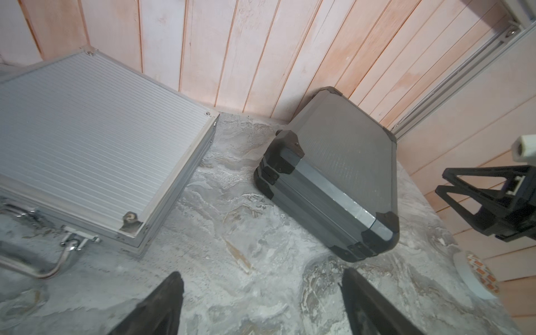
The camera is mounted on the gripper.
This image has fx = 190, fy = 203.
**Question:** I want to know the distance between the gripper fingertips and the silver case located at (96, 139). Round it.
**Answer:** Something like 22 centimeters.

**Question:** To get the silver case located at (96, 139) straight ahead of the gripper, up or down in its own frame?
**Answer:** It's up.

